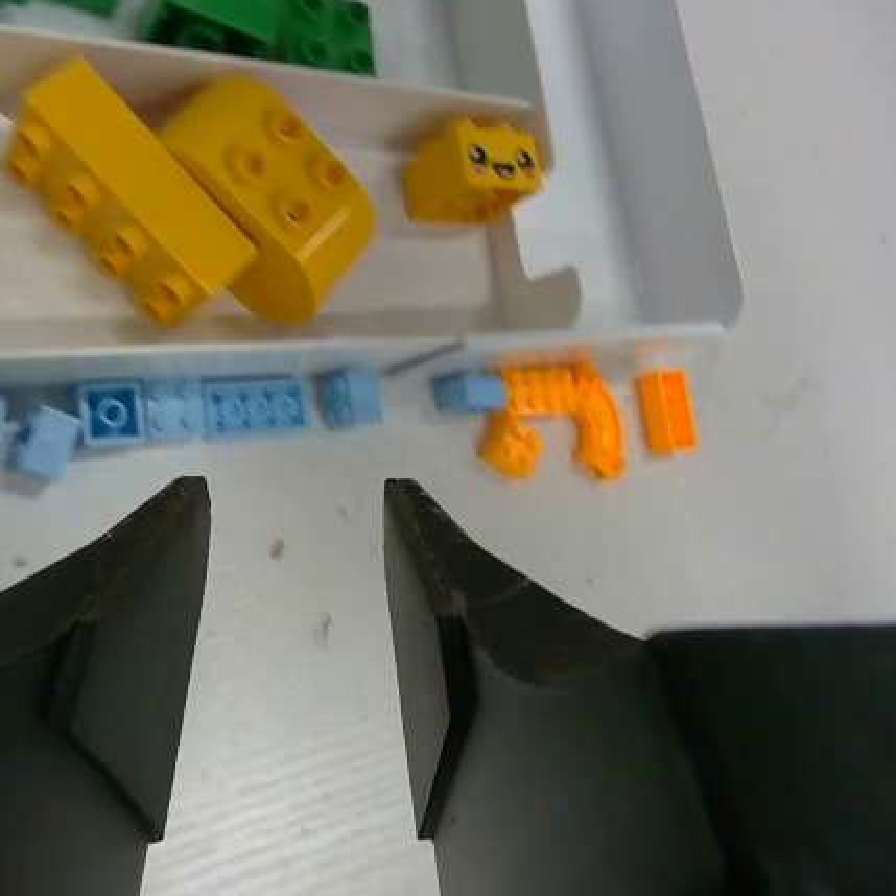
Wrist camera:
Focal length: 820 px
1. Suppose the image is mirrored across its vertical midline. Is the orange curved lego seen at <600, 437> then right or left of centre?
left
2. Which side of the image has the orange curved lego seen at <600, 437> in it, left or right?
right
